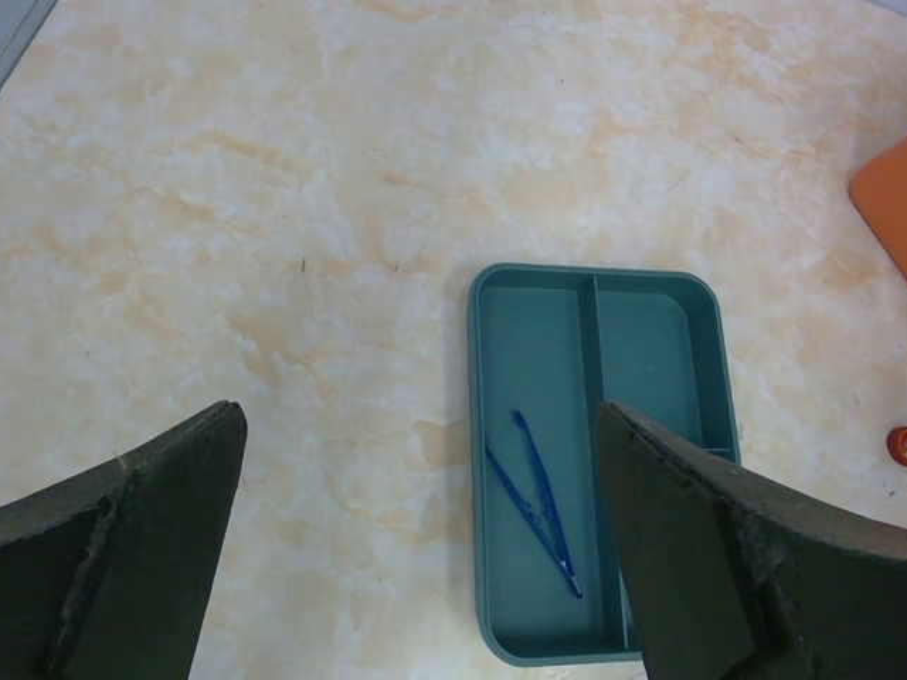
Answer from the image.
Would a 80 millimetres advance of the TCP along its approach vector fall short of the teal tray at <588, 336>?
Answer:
Yes.
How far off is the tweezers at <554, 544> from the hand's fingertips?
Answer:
It measures 23.2 centimetres.
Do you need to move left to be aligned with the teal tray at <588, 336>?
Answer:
No.
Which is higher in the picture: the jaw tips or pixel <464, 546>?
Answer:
The jaw tips are higher in the picture.
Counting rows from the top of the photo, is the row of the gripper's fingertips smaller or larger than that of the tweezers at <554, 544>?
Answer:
The row number is smaller for the gripper's fingertips.
